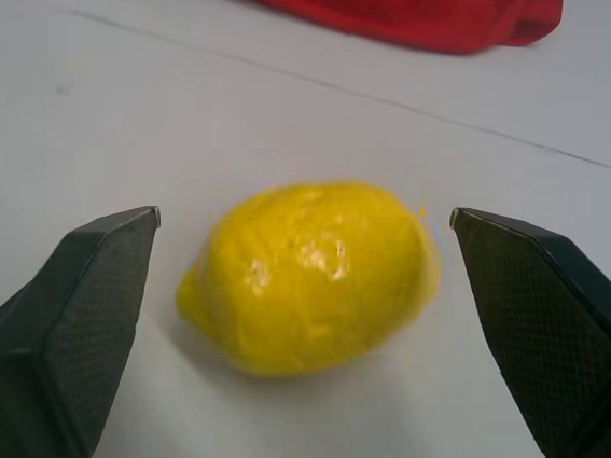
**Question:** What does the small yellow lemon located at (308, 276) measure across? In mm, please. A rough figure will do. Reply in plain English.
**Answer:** Best guess: 64 mm.

